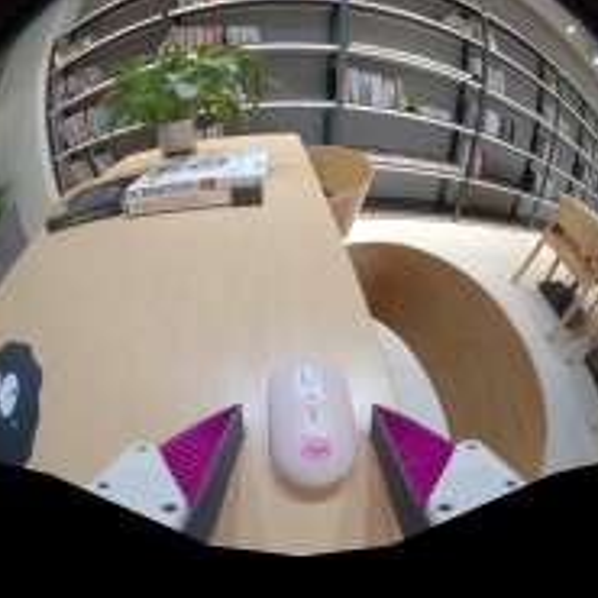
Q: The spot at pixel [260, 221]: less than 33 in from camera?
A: Yep.
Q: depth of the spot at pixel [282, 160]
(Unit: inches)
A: The spot at pixel [282, 160] sits about 26.2 in away.
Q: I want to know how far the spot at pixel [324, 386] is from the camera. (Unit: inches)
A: The depth is 7.6 in.
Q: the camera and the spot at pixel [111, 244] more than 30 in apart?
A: Nope.
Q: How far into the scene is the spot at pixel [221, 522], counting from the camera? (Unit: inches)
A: The spot at pixel [221, 522] sits about 5.6 in away.
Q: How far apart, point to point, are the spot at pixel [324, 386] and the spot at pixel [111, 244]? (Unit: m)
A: That's roughly 0.409 m.
